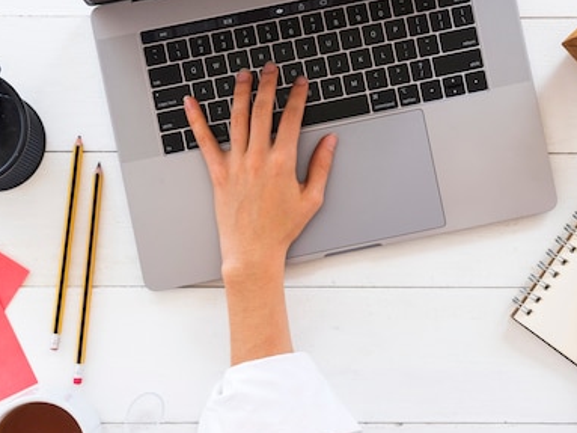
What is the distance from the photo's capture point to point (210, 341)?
2.68 ft

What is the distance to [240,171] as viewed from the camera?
76 centimetres

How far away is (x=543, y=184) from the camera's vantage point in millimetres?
764

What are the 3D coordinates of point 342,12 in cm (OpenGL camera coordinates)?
(5, 20, -76)

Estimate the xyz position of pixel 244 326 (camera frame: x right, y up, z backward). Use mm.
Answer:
(-43, -110, -768)

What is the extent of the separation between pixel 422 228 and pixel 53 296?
399mm

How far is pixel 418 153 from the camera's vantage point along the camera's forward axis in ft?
2.49

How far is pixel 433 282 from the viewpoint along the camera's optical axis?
801 millimetres

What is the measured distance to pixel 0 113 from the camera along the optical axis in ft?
2.56

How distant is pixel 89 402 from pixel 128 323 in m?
0.09

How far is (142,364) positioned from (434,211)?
0.35 metres

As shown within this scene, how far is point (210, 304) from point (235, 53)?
0.86 ft

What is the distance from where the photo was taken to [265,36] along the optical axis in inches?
29.9

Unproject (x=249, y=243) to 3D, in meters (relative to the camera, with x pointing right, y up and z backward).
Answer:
(-0.04, -0.03, -0.76)

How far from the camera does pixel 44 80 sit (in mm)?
832

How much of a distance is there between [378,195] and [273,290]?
0.14 metres

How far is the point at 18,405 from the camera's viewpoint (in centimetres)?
74

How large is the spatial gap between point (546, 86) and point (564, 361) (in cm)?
29
